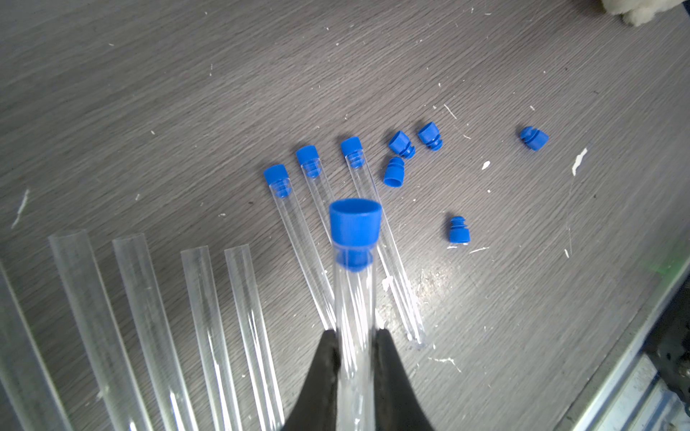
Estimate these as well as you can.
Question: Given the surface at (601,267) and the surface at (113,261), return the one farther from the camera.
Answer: The surface at (601,267)

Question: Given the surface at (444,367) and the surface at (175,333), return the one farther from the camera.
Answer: The surface at (444,367)

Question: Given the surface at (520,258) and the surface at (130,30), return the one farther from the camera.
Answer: The surface at (520,258)

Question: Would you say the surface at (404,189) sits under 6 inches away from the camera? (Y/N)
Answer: N

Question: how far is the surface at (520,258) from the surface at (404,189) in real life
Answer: 5.1 inches

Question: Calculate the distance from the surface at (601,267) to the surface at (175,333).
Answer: 15.0 inches

